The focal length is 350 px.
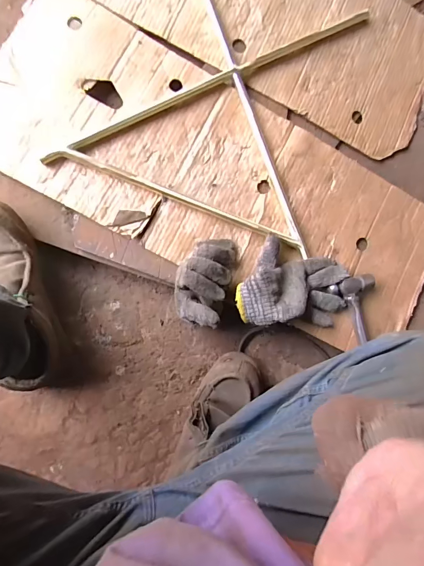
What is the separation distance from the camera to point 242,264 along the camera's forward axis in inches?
23.57

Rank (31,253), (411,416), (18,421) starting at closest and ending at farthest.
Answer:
(411,416) < (31,253) < (18,421)

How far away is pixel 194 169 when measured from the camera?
0.593 meters

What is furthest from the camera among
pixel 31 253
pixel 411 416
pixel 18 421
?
pixel 18 421

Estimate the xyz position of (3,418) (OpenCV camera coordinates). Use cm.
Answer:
(-33.3, 21.6, 56.5)

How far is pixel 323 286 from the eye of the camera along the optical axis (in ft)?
1.981

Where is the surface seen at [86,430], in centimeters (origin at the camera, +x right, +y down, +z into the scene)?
(-20.7, 24.3, 58.4)

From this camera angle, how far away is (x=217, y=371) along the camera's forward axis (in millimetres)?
581

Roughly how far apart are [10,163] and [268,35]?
1.559 ft

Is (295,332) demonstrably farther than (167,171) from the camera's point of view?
Yes

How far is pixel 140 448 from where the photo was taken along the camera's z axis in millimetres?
600

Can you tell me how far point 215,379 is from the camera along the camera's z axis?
0.577 m

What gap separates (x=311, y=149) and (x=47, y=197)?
0.445 m

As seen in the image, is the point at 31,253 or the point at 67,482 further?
the point at 67,482

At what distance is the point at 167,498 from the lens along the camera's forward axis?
0.385 metres

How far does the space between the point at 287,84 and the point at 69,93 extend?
36.3cm

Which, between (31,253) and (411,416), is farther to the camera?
(31,253)

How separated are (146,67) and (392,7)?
45.3 centimetres

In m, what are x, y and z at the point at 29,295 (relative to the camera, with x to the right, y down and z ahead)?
(-0.252, 0.017, 0.488)

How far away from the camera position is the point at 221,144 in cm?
60.0

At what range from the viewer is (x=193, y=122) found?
59.3 centimetres

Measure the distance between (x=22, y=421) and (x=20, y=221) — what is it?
316 mm

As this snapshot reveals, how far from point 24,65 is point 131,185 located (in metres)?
0.239
